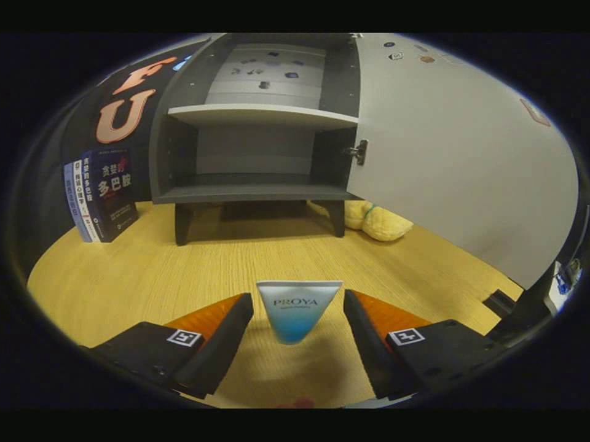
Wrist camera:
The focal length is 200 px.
Relative to the camera, the point at (x=184, y=120) sits at a depth of 392 millimeters.
Seen from the camera, the point at (x=344, y=207) lies at a depth of 506 millimeters.
The point at (x=347, y=198) is at a depth of 478 millimeters.
The real-world distance between the point at (x=344, y=207) and the point at (x=264, y=107) is approximately 339 millimeters.
Looking at the point at (x=267, y=339) and the point at (x=191, y=321), the camera sits closer to the point at (x=191, y=321).
The distance from the camera to the point at (x=264, y=107) is 370 millimeters.
The distance between the lens and the point at (x=239, y=133) is 646 millimeters.
